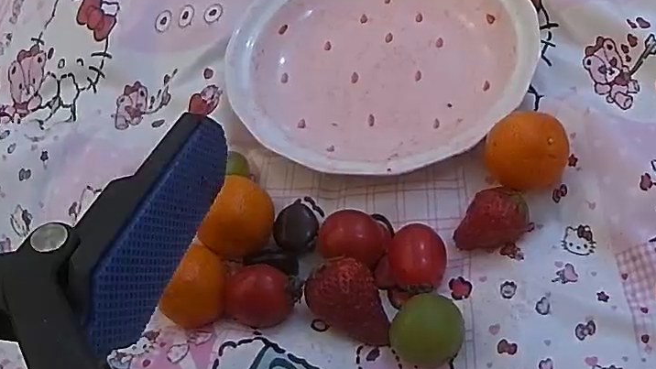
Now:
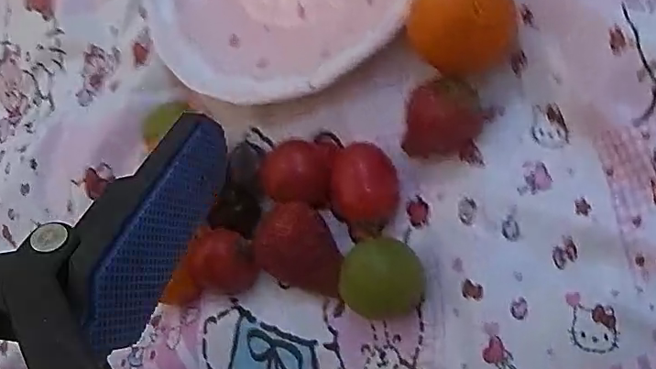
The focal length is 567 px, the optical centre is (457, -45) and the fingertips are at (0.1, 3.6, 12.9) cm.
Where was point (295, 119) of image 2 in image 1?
[351, 198]
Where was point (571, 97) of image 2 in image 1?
[601, 219]
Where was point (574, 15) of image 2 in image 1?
[614, 162]
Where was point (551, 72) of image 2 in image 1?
[586, 201]
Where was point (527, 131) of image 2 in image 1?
[559, 242]
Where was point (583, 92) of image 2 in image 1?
[612, 216]
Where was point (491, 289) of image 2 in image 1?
[524, 348]
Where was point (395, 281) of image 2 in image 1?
[442, 334]
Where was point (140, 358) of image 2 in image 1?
[128, 364]
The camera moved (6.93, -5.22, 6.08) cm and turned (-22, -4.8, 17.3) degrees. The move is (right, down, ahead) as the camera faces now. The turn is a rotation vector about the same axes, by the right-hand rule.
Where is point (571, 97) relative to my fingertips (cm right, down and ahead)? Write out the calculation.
Same point in image 1: (601, 219)
Lens distortion: too large to triangulate
Estimated depth ~ 20.5 cm
Right of the camera ~ 4.3 cm
Down from the camera ~ 5.3 cm
Offset = (right, down, depth) - fingertips = (4.3, 5.3, 20.5) - (0.1, 3.6, 12.9) = (4.2, 1.7, 7.6) cm
Would closing now pinch that exact spot? no
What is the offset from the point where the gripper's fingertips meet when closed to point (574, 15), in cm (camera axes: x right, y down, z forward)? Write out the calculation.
Same point in image 1: (614, 162)
Lens distortion: too large to triangulate
Estimated depth ~ 21.3 cm
Right of the camera = (x - centre x) * depth / focal length = (574 - 457) * 21.3 / 567 = 4.4 cm
Down from the camera = (y - centre y) * depth / focal length = (15 - (-45)) * 21.3 / 567 = 2.3 cm
Offset = (right, down, depth) - fingertips = (4.4, 2.3, 21.3) - (0.1, 3.6, 12.9) = (4.3, -1.3, 8.4) cm
Would closing now pinch that exact spot? no
